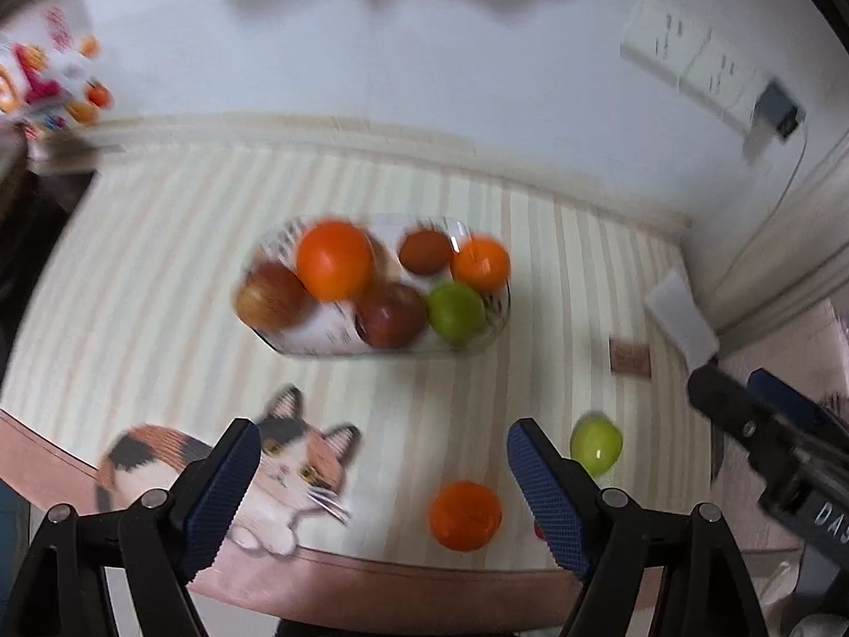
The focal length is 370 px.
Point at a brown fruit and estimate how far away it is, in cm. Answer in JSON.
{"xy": [391, 312], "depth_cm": 31.8}
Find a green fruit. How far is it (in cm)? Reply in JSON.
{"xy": [457, 312], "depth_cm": 33.2}
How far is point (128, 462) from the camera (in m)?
0.30
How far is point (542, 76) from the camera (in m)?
0.32
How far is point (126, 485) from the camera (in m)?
0.29
